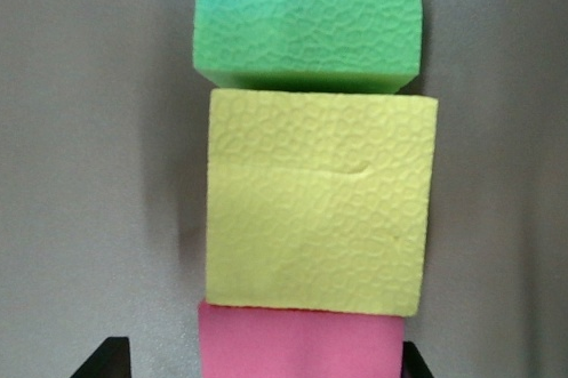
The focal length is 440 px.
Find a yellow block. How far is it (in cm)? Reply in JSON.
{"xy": [320, 175], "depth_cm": 12.2}
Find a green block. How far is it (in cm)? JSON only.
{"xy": [310, 0], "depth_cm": 11.5}
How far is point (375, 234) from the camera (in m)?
0.124
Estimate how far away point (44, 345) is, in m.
0.191
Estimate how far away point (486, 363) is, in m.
0.189
